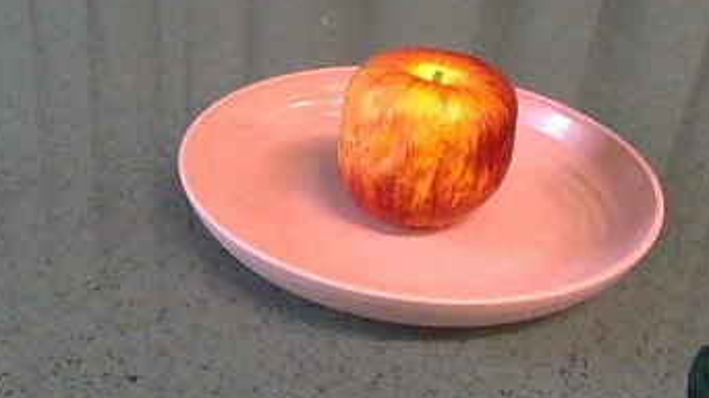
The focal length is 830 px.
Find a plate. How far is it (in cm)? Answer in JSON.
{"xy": [573, 216], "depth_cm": 34.2}
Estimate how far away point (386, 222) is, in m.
0.340
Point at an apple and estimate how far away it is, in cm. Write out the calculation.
Position in the image: (426, 144)
Opposite edges: (415, 229), (437, 50)
Apparent span = √((437 - 415)² + (229 - 50)²) = 180 px
True span ≈ 7.1 cm
Distance from the camera = focal length · true span / apparent span = 830 · 7.1 / 180 = 32.7 cm
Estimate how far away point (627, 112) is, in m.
0.460
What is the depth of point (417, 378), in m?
0.266
